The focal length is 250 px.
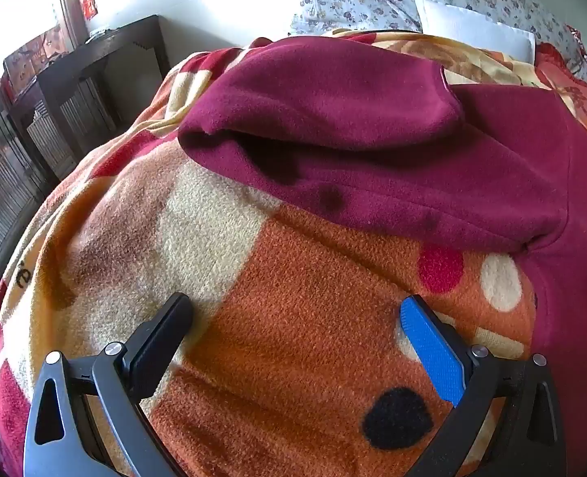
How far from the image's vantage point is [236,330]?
97mm

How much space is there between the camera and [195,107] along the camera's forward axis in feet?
0.382

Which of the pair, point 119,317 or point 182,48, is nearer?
point 119,317

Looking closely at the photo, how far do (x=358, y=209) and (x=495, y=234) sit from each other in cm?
7.3

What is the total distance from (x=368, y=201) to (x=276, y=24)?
1.268 m

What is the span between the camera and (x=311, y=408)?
7.8cm

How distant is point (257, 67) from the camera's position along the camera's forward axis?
12.4 cm

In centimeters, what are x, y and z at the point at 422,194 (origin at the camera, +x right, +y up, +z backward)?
(6.2, 2.1, -10.9)

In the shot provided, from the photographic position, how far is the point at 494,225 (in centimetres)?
9.4

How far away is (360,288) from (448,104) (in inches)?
4.30

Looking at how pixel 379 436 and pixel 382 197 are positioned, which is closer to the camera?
pixel 379 436

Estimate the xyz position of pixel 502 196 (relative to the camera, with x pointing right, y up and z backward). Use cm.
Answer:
(11.3, 2.1, -10.0)

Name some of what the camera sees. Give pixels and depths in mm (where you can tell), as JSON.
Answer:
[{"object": "orange dotted blanket", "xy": [300, 330], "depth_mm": 96}, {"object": "maroon fleece garment", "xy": [402, 159], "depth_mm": 118}, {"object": "white pillow", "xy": [471, 27]}, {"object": "dark wooden cabinet", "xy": [76, 86]}]

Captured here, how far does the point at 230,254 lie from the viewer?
114mm

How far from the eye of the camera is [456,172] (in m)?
0.111

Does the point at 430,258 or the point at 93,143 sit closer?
the point at 430,258

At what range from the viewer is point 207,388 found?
83mm

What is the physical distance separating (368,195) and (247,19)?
133.8cm
